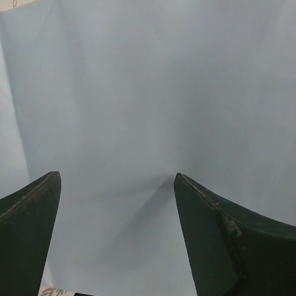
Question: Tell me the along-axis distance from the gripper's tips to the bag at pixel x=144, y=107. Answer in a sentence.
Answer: That'd be 3.6 cm.

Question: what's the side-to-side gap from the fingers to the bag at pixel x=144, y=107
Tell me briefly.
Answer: 1.6 cm to the right, roughly.

